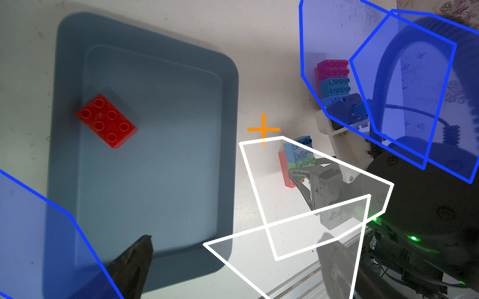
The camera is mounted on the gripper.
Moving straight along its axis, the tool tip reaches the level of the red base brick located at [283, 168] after twenty centimetres.
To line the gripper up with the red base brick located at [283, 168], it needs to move nine centimetres right.
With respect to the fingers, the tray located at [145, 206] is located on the left.
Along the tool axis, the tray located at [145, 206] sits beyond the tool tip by ten centimetres.
